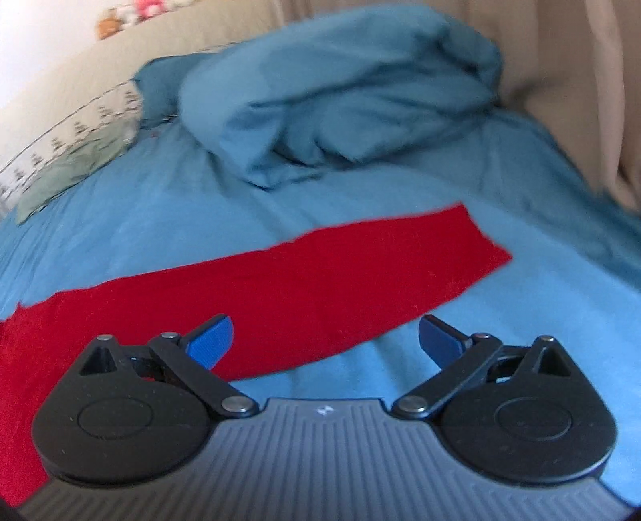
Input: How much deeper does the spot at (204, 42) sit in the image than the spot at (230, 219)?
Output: 30 inches
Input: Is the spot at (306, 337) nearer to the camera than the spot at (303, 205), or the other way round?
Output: The spot at (306, 337)
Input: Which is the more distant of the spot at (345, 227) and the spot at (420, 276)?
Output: The spot at (345, 227)
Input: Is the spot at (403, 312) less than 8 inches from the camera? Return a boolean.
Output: True
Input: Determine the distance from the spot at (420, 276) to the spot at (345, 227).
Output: 3 inches
